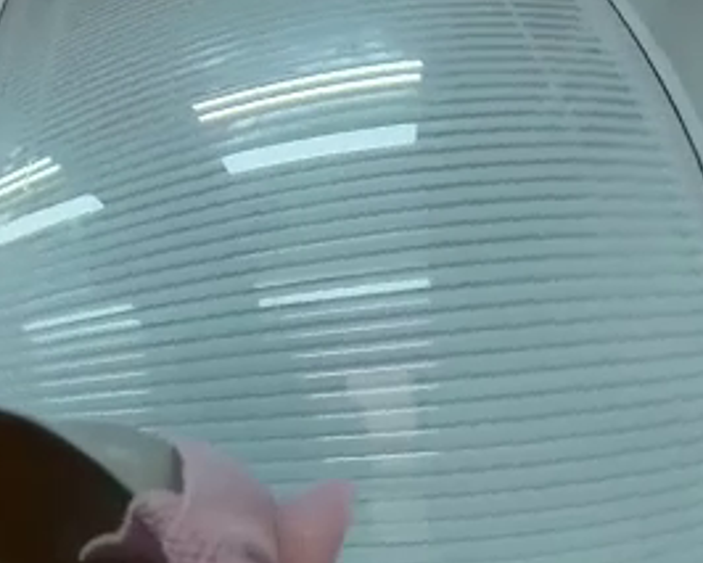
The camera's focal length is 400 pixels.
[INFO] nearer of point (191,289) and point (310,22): point (191,289)
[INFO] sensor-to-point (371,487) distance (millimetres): 343
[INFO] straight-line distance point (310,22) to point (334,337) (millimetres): 423
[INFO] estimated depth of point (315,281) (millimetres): 406
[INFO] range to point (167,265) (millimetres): 416
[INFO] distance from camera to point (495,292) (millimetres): 397
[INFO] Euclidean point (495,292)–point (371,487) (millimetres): 223
